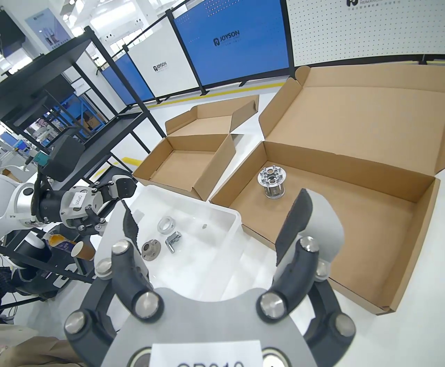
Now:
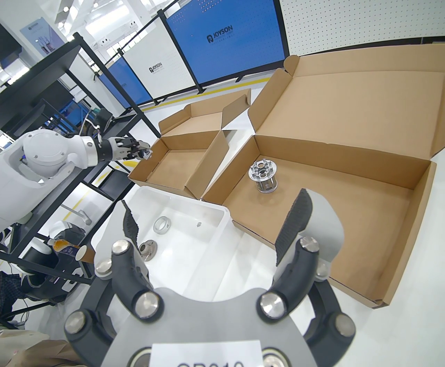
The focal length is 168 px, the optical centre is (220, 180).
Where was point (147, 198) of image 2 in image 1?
[152, 198]
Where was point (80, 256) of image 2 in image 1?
[76, 252]
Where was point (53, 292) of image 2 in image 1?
[44, 287]
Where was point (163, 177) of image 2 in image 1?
[168, 177]
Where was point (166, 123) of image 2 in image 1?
[172, 123]
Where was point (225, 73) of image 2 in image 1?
[229, 77]
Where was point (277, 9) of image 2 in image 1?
[285, 18]
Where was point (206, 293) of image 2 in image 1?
[214, 295]
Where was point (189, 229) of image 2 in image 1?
[194, 230]
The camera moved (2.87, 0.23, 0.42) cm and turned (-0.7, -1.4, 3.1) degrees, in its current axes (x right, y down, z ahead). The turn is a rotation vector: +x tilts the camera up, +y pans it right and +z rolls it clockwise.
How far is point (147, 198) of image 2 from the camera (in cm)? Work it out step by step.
Same point in image 1: (152, 198)
Lens distortion: small
With the camera's turn undone = (152, 198) rotated by (0.7, 1.4, -3.1) degrees = (158, 199)
Disparity in x = 158 - 147 = 11 px
Pixels from centre = 158 - 220 = -62 px
Depth = (focal length * move right - pixels from centre * move ahead) / disparity = (168 * 2.87 - (-62) * 0.42) / 11 = (482.16 - (-26.04)) / 11 = 508.2 / 11 = 46.2 cm
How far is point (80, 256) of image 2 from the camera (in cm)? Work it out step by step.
Same point in image 1: (76, 252)
Lens distortion: too large to triangulate
Estimated depth ≈ 77.6 cm
